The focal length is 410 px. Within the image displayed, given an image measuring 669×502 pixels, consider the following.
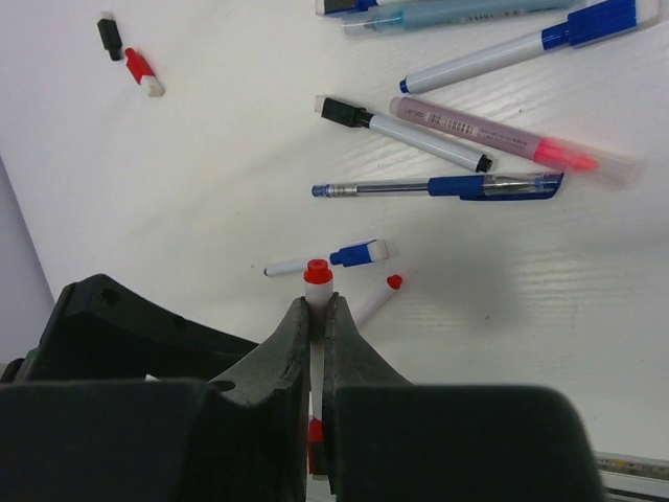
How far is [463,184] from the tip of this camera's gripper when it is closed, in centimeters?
10.9

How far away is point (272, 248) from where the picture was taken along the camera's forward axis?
320mm

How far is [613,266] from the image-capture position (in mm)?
188

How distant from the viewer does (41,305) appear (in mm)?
660

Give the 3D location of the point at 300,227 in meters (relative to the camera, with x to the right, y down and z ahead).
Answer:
(-0.026, -0.019, 0.297)

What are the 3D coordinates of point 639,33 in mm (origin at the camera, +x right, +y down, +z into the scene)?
(121, -88, 163)

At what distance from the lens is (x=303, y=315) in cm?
12.3

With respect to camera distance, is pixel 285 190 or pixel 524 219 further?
pixel 285 190

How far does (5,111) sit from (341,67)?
57.4 centimetres

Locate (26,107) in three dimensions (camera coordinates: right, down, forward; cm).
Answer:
(-40.0, -18.9, 52.7)

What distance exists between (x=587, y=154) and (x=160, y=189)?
1.153 feet

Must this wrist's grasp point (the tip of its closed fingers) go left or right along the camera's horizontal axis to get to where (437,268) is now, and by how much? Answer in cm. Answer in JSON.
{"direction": "right", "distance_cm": 6.4}

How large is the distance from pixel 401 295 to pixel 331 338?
0.163 metres

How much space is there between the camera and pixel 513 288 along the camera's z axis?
0.218m

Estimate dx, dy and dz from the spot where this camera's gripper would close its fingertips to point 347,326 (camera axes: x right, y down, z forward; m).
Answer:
(0.008, 0.001, -0.036)

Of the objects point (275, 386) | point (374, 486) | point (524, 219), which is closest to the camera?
point (374, 486)

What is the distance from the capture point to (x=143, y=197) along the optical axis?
0.414 metres

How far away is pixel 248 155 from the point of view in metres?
0.311

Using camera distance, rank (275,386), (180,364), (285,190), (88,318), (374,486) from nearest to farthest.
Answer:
(374,486) < (275,386) < (88,318) < (180,364) < (285,190)

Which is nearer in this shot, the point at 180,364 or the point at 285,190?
the point at 180,364

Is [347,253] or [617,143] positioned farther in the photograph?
[347,253]

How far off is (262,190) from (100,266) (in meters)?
0.320

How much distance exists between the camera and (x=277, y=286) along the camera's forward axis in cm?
32.8

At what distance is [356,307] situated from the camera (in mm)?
285

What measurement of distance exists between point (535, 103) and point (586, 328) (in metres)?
0.112

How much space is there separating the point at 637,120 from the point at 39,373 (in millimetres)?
249

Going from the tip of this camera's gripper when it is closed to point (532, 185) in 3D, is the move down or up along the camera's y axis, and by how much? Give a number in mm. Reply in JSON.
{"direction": "up", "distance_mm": 51}
